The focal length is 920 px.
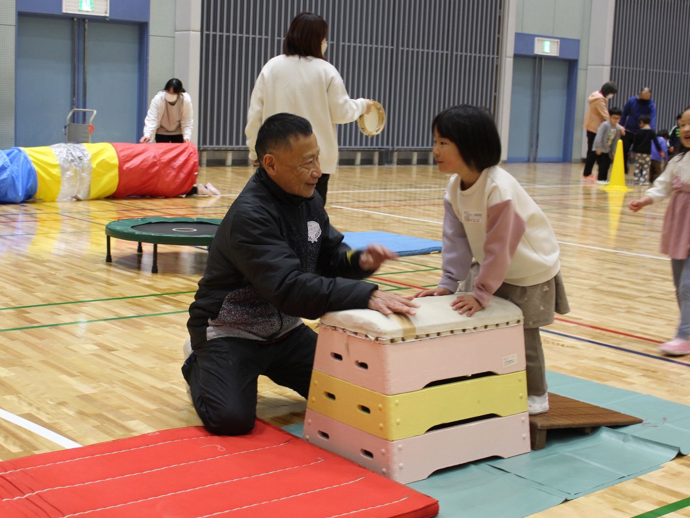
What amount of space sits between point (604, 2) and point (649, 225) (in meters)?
12.6

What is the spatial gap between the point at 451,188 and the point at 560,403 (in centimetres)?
91

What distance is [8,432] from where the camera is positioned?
302 centimetres

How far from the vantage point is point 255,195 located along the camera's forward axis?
3.12 meters

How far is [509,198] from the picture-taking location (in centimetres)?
293

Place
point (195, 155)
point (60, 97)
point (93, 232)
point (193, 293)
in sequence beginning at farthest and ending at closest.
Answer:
point (60, 97), point (195, 155), point (93, 232), point (193, 293)

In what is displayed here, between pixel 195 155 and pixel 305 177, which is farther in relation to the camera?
pixel 195 155

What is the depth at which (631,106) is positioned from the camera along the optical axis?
1544 cm

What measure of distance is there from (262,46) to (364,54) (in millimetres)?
2348

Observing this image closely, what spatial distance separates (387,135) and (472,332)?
15546mm

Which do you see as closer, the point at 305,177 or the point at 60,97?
the point at 305,177

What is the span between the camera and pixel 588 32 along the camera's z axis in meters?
21.3

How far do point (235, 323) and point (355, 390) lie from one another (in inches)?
23.1

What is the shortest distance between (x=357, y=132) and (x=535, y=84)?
538 centimetres

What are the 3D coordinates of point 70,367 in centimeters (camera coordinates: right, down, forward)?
(-114, 45, 379)

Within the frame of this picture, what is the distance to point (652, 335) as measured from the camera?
4785 millimetres

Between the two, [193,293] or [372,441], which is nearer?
[372,441]

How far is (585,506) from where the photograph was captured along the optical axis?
2651mm

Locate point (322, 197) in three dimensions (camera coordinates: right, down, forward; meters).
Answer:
(-0.13, -0.35, 5.25)

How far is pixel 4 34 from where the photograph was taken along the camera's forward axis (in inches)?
531

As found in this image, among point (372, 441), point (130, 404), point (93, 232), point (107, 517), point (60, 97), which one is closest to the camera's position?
point (107, 517)

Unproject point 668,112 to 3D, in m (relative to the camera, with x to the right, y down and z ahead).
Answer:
(7.87, -3.55, 22.63)

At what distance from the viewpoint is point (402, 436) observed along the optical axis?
2.76m
